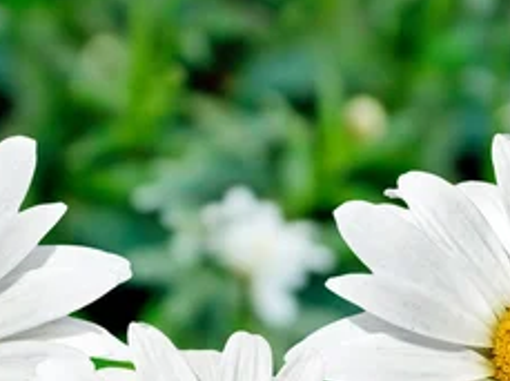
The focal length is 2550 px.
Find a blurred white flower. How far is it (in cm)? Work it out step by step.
Location: (257, 250)
Edges: (177, 219), (306, 281)
Span in pixels = √((306 − 177)² + (281 − 219)²) = 143 px
True span ≈ 3.7 cm
Depth = focal length × true span / span in pixels = 2550 × 3.7 / 143 = 66.0 cm
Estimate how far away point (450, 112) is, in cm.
72.4
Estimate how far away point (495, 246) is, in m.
0.39
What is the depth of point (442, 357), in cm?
38.5
